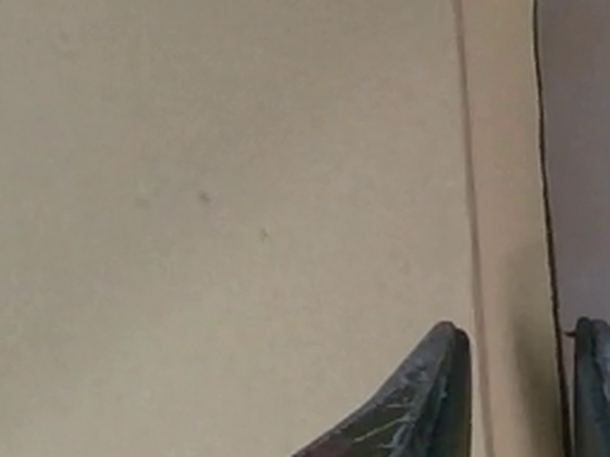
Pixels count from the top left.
Query: how far away is the point at (8,393) from the point at (425,391)
I need it in cm. A rough figure will do.
Result: 18
Query: Assess if the point at (8,393) is at a larger distance from the camera than the point at (318,65). Reply YES or NO.
Result: YES
Query: what is distance between the point at (301,193) and the point at (256,117)
I need it in cm. A rough figure will do.
Result: 2
Query: How much distance separates the camera from the point at (256,117), in cm? A rough figure will do.
Result: 22
Query: How far away does the point at (425,391) sit from the point where this was shot, in cm? A rough figure will do.
Result: 11
Query: What's the length of the vector from the point at (318,65) to the point at (244,101), in cm? A rough figure will do.
Result: 2
Query: From where this photo was taken, how far away is the point at (177,127), in cm? A rough figure will do.
Result: 23
